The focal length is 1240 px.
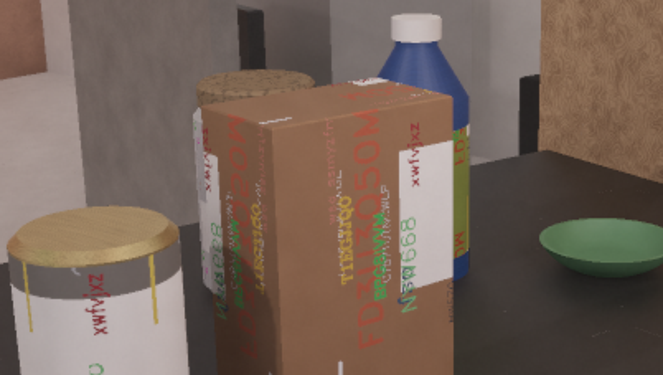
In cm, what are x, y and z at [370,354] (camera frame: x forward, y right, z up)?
(55.2, 1.7, -7.4)

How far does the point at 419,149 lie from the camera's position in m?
0.544

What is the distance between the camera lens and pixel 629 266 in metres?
0.746

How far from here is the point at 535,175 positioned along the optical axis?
3.287ft

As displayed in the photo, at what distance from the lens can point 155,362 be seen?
0.496 m

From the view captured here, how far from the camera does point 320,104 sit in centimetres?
53.6

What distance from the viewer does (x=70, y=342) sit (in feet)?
1.585

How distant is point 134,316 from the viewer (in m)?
0.485

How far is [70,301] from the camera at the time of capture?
1.569 feet

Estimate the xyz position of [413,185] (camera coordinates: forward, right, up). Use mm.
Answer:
(546, 36, 1)

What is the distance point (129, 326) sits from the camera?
1.592ft

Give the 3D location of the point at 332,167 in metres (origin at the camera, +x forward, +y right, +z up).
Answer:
(0.518, 0.001, 0.008)
